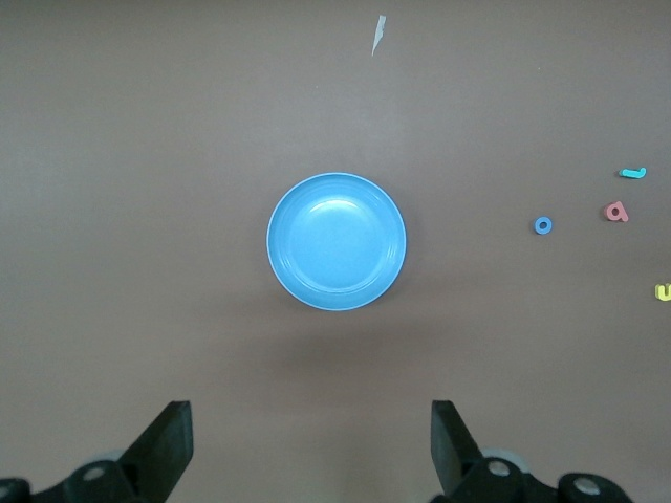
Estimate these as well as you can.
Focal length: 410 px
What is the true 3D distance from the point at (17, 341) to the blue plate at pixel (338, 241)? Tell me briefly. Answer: 0.523 meters
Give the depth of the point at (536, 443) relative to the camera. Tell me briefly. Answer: Close to 0.637 meters.
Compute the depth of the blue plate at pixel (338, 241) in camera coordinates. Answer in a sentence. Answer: I'd estimate 0.591 meters.
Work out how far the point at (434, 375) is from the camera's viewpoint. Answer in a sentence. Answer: I'd estimate 0.623 meters.
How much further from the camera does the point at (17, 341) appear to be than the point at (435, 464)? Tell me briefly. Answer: Approximately 0.482 meters.
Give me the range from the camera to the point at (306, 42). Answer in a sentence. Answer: The depth is 0.560 meters.
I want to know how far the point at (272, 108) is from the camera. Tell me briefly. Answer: Roughly 0.573 meters.
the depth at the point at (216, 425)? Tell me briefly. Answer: Somewhere near 0.641 meters.
